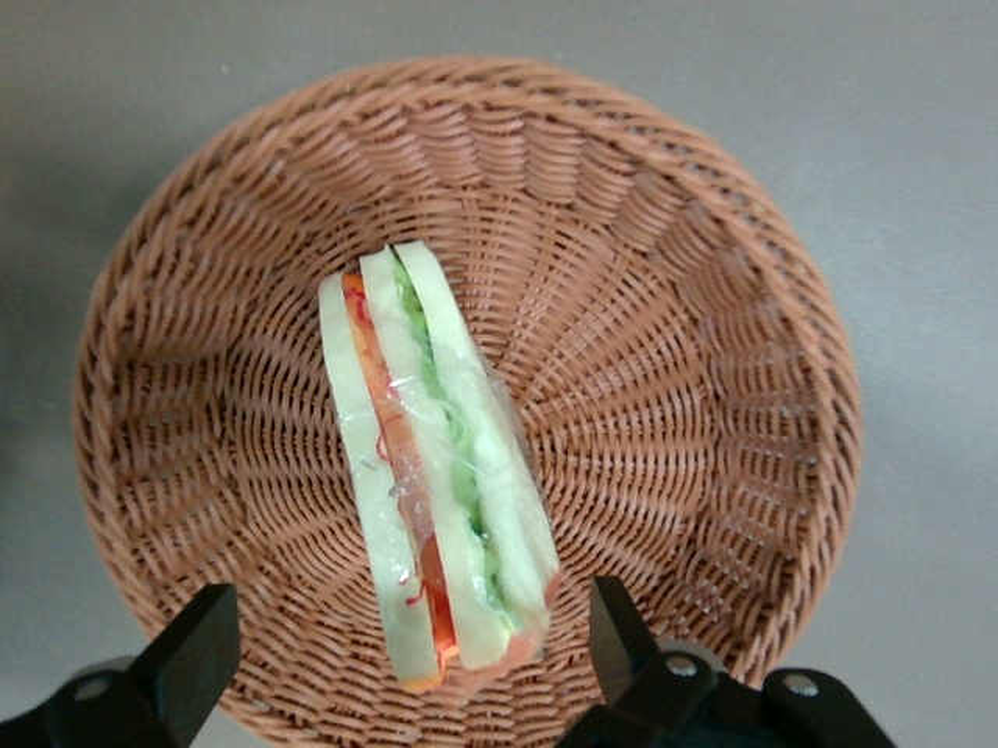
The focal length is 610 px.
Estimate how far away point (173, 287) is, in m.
0.22
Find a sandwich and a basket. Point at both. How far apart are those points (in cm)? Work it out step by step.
Sandwich: pixel (438, 469), depth ≈ 17.7 cm
Basket: pixel (686, 391), depth ≈ 25.7 cm
Offset across the image ≈ 9.9 cm
Depth offset = 25.7 - 17.7 = 8.0 cm
Straight-line distance = √(offset across the image² + depth offset²) = √(9.9² + 8.0²) = 12.7 cm
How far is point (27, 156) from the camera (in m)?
0.25
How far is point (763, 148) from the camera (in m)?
0.25
